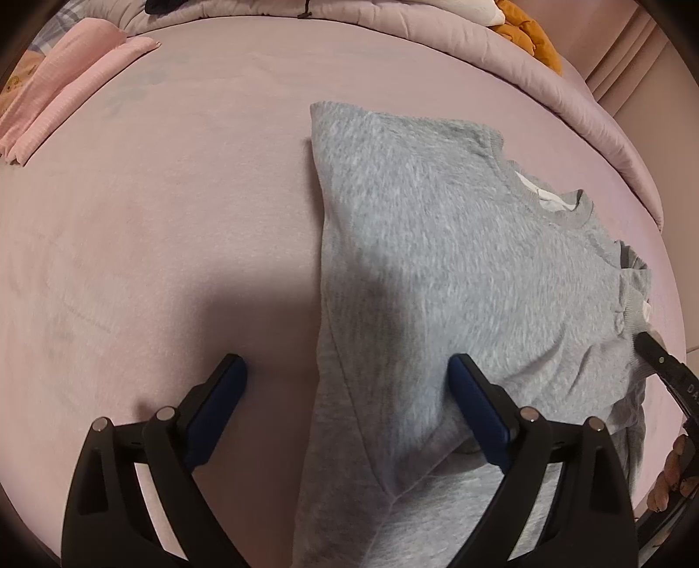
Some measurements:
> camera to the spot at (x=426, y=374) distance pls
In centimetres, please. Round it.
around 10 centimetres
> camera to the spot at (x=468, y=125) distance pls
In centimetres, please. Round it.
around 17 centimetres
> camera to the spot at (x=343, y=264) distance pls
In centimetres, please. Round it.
around 11 centimetres
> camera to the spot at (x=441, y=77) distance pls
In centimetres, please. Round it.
around 24 centimetres
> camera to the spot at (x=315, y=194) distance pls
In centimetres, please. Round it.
around 13 centimetres
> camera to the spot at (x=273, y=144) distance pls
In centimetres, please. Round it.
around 14 centimetres
